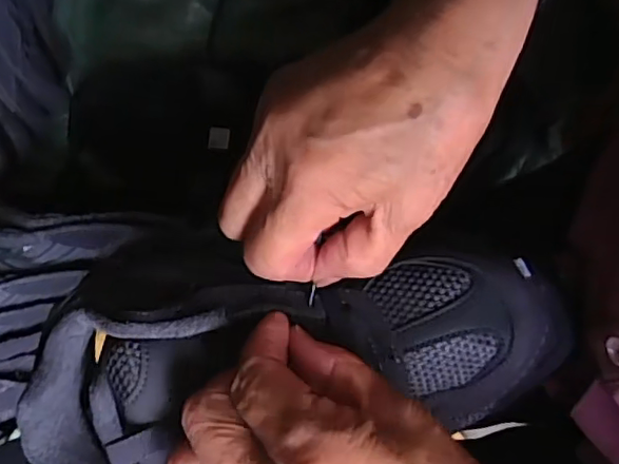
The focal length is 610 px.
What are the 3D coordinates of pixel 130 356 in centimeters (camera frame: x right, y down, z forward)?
(-7.6, 5.3, 25.3)

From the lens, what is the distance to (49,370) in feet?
0.894

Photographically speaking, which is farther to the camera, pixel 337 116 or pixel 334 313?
pixel 334 313

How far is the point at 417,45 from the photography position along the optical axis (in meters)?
0.225

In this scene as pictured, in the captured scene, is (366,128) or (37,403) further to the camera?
(37,403)

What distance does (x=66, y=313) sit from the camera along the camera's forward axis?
0.910ft

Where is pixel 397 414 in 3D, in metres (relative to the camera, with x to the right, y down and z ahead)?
(0.031, 0.067, 0.226)

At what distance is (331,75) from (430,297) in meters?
0.116

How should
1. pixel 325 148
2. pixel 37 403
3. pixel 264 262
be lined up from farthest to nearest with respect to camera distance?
pixel 37 403 > pixel 264 262 > pixel 325 148

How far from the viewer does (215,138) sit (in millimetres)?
786

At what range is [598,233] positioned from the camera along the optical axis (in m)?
0.323

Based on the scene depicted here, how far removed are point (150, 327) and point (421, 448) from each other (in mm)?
113

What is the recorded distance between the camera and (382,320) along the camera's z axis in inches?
11.24

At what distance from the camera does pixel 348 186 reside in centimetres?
22.2

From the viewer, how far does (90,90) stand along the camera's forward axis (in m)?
0.743

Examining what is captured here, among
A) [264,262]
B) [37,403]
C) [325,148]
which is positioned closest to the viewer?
[325,148]

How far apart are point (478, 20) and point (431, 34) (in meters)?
0.017

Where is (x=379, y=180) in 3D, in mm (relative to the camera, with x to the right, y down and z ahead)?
(24, -18, 224)

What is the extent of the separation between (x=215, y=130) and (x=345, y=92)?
22.97 inches

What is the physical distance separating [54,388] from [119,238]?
405mm

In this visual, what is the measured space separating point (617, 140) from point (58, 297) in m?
0.546

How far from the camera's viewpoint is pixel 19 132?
0.697 m

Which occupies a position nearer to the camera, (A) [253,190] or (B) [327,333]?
(A) [253,190]
